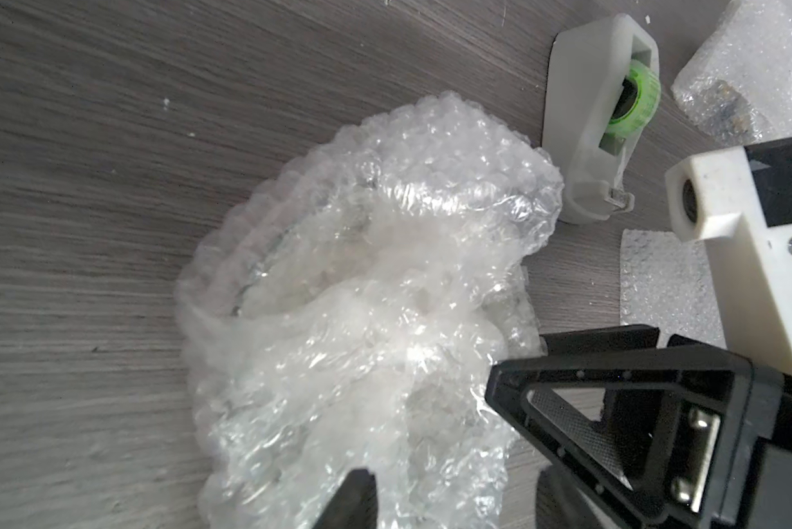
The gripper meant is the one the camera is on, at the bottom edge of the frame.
Question: Lateral offset direction of the bubble wrap at pixel (354, 307) relative to the TCP: left or right?
Answer: left

Question: How far in the gripper's pointing direction does the bubble wrap at pixel (354, 307) lie beyond the fingertips? I need it in mm. A rough figure will do. Number only.
Answer: 61

